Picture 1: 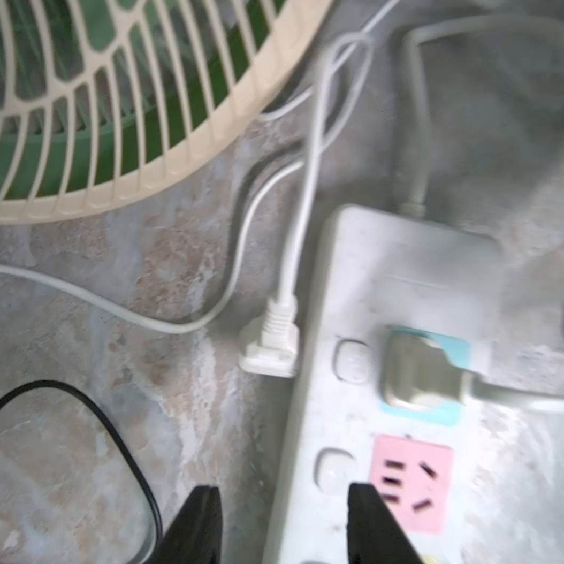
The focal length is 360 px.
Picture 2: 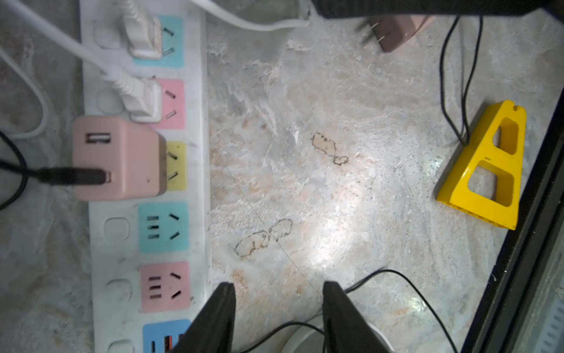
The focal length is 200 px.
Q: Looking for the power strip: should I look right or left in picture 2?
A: left
